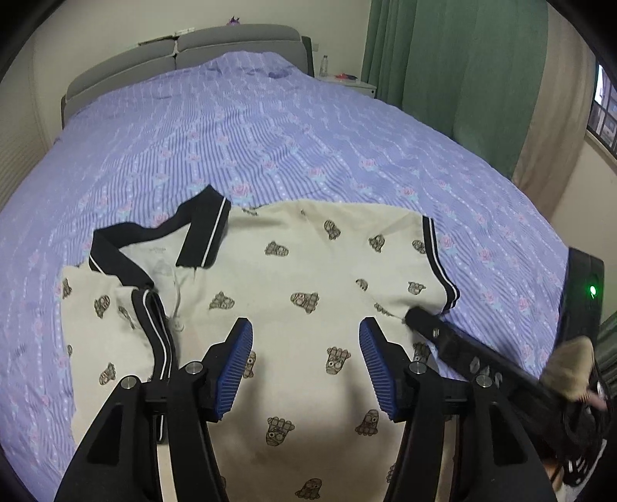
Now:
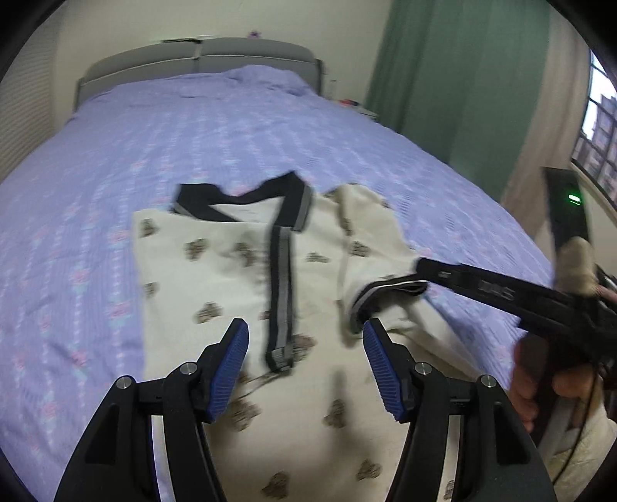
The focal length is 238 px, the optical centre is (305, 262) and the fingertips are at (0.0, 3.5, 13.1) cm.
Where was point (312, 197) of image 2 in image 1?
[228, 218]
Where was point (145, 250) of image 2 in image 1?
[64, 311]
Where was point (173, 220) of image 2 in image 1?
[84, 277]
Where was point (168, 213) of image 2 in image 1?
[83, 268]
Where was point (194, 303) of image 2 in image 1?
[100, 363]
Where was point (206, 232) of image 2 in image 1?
[107, 288]
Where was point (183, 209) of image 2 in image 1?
[94, 262]
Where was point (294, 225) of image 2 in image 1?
[202, 260]
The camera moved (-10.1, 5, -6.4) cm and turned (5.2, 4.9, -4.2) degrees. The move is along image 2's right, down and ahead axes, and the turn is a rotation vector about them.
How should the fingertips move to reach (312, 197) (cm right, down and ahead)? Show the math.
In image 1: (228, 218)
Lens distortion: small
Without the rotation = (228, 218) rotated by (-5.2, -4.9, 4.2) degrees = (209, 233)
Parallax in x = 209 - 312 = -103 px
Pixels from centre = 209 - 305 = -96 px
Depth = (focal length * move right - pixels from centre * move ahead) / parallax = (238 * (-10.1) - (-96) * (-6.4)) / (-103) = (-2403.8 - 614.4) / (-103) = -3018.2 / (-103) = 29.3 cm
Right of the camera ≈ 1.0 cm
Down from the camera ≈ -8.1 cm
From the fingertips = (right, down, depth) - fingertips = (1.0, -8.1, 29.3) - (0.0, 3.5, 13.1) = (1.0, -11.6, 16.2) cm
Would closing now pinch that exact spot? no
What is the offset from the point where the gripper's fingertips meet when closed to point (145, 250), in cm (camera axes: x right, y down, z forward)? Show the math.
In image 1: (64, 311)
Lens distortion: too large to triangulate
Estimated depth ≈ 17.4 cm
Right of the camera ≈ -14.0 cm
Down from the camera ≈ -1.1 cm
From the fingertips = (right, down, depth) - fingertips = (-14.0, -1.1, 17.4) - (0.0, 3.5, 13.1) = (-14.0, -4.6, 4.3) cm
Would closing now pinch that exact spot? no
